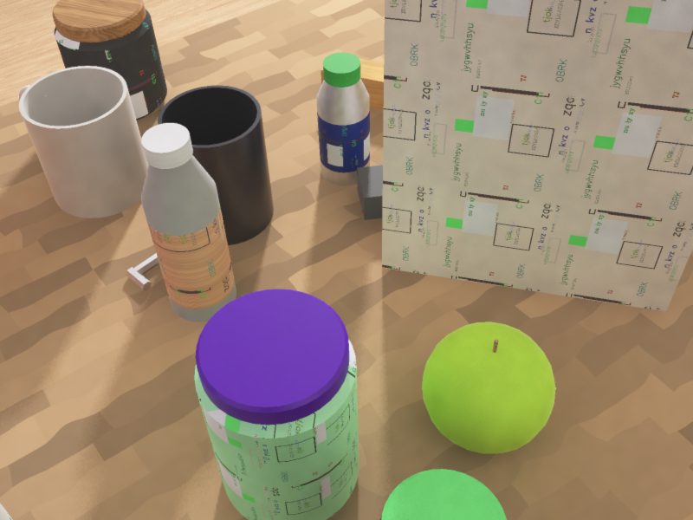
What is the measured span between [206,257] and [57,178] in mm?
182

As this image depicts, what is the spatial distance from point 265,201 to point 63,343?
0.19 metres

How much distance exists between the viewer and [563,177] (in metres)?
0.52

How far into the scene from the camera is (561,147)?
50.2 cm

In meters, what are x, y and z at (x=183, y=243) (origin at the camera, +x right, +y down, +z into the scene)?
(-0.110, -0.011, 0.531)

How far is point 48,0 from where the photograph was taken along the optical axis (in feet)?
8.64

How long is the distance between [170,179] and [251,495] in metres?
0.20

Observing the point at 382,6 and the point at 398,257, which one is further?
the point at 382,6

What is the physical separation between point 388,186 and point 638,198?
0.17m

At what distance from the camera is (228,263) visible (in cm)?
57.5

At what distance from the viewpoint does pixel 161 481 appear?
503mm

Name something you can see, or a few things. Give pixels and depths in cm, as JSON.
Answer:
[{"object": "jar", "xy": [281, 405], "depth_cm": 38.5}]

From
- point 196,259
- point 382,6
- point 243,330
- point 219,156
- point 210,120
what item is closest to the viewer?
point 243,330

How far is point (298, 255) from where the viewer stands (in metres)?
0.64

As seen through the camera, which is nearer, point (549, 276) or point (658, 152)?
point (658, 152)

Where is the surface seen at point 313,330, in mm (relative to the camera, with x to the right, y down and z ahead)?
(-18, 37, 415)

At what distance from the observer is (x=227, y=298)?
0.59 m

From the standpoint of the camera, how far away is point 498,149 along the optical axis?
514 millimetres
